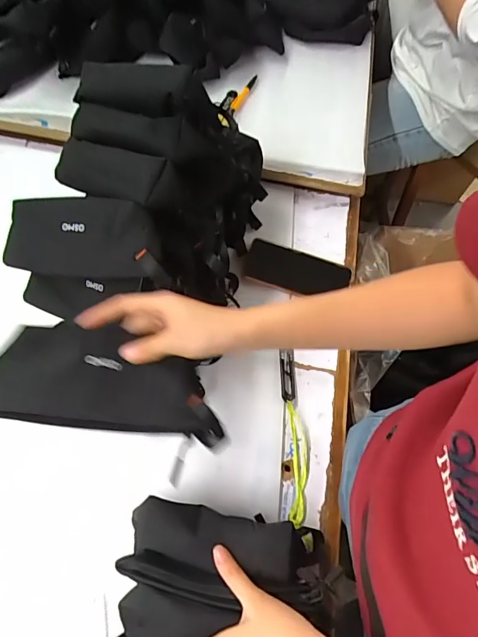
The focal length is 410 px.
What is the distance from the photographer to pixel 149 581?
38.3 cm

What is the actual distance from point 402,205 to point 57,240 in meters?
1.489

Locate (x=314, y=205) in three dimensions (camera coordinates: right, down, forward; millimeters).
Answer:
(134, -200, 721)

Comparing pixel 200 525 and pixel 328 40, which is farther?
pixel 328 40

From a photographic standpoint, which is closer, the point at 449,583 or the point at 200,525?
the point at 449,583

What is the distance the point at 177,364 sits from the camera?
0.387 meters

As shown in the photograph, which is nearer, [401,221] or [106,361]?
[106,361]

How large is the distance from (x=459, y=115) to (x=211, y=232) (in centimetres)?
71.7

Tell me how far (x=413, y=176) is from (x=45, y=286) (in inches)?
56.28

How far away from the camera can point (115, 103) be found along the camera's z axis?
0.495m

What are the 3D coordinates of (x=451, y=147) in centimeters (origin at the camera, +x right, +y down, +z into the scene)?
(50.9, -41.1, 98.1)

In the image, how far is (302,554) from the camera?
45.5 centimetres

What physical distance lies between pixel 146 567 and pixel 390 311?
33.1 centimetres

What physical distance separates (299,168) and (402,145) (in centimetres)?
42.8

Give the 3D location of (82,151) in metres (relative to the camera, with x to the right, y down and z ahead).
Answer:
(-0.182, -0.195, 0.477)

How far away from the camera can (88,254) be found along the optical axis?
44.3 cm

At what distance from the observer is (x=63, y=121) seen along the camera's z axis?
699mm

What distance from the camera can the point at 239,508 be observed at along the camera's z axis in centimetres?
48.5

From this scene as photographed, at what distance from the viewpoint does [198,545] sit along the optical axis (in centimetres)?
40.0

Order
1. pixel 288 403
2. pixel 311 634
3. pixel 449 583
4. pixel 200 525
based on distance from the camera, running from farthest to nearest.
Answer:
pixel 288 403 → pixel 200 525 → pixel 311 634 → pixel 449 583

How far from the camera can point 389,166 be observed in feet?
3.356

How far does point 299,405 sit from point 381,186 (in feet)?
4.058

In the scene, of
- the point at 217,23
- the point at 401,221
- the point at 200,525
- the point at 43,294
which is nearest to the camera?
the point at 200,525
